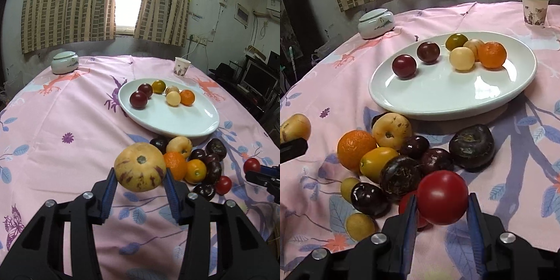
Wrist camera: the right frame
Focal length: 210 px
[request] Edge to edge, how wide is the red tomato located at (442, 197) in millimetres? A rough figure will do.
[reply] 28 mm.
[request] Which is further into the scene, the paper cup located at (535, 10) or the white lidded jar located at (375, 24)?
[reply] The white lidded jar.
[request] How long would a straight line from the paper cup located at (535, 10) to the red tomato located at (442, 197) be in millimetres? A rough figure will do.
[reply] 491 mm.
